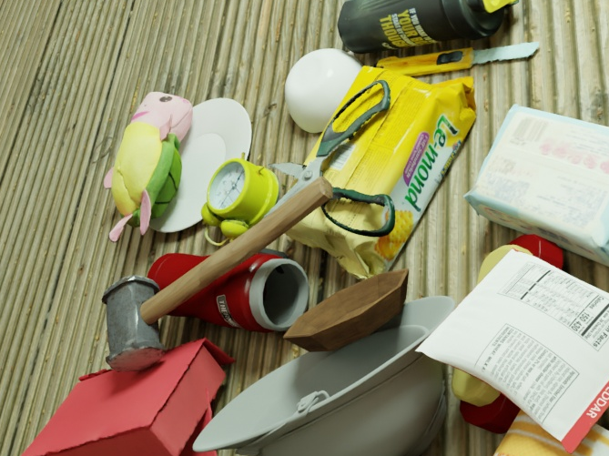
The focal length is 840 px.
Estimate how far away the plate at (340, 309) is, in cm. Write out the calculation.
Edge pixels: (283, 337), (407, 280)
Real size across the view ≈ 13.0 cm
Apparent size = √((407 − 283)² + (337 − 280)²) = 136 px
Distance from the camera = focal length × real size ÷ apparent size = 840 × 13.0 ÷ 136 = 80.3 cm
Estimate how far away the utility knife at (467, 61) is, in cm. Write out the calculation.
Edge pixels: (378, 67), (538, 49)
Real size across the view ≈ 18.7 cm
Apparent size = √((538 − 378)² + (67 − 49)²) = 161 px
Distance from the camera = focal length × real size ÷ apparent size = 840 × 18.7 ÷ 161 = 97.6 cm
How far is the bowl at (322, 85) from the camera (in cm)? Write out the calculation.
Edge pixels: (343, 51), (297, 126)
Real size across the view ≈ 11.1 cm
Apparent size = √((343 − 297)² + (126 − 51)²) = 88 px
Distance from the camera = focal length × real size ÷ apparent size = 840 × 11.1 ÷ 88 = 106.0 cm
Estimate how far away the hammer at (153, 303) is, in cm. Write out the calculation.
Edge pixels: (113, 370), (318, 178)
Real size across the view ≈ 29.5 cm
Apparent size = √((318 − 113)² + (370 − 178)²) = 281 px
Distance from the camera = focal length × real size ÷ apparent size = 840 × 29.5 ÷ 281 = 88.2 cm
